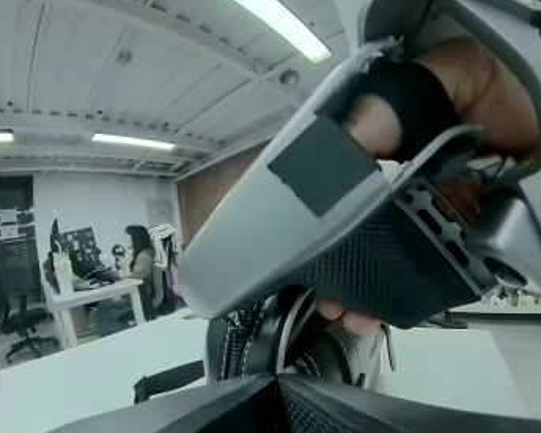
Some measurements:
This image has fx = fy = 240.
Taking depth into account, pixel <121, 369> and pixel <62, 310> are 128.4 cm apart.
The estimated distance from pixel <198, 99> to pixel <187, 329> is 327.5 cm.
Between pixel <62, 310> and pixel <233, 133>, the one closer to the camera is pixel <62, 310>.
Weighing pixel <121, 208> against pixel <187, 329> for camera distance, the nearer is pixel <187, 329>.
Between pixel <96, 399> and pixel <121, 369>, the greater distance from the camera belongs to pixel <121, 369>.
